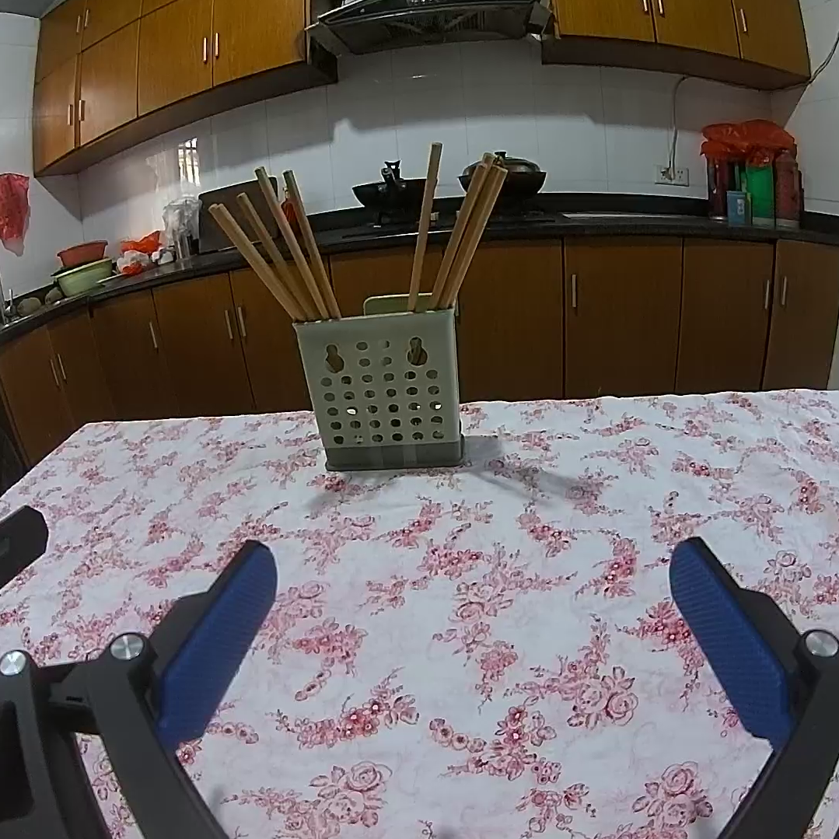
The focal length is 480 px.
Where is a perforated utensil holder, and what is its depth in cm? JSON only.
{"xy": [384, 385], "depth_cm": 39.6}
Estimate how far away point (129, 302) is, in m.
1.497
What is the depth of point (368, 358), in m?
0.384
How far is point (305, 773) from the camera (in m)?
0.173
